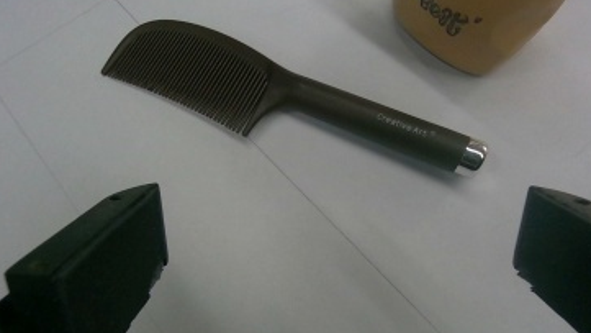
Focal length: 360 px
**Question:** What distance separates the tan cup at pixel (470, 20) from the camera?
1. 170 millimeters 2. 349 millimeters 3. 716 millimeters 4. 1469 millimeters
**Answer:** 1

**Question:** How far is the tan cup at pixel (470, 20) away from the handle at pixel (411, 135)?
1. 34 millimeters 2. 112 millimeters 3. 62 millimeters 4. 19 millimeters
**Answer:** 3

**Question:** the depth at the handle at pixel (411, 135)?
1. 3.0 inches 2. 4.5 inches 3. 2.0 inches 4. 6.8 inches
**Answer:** 4

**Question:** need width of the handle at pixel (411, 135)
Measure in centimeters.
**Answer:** 1.8 centimeters.

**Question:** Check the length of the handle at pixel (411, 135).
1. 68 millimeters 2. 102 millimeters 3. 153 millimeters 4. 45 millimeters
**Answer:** 2

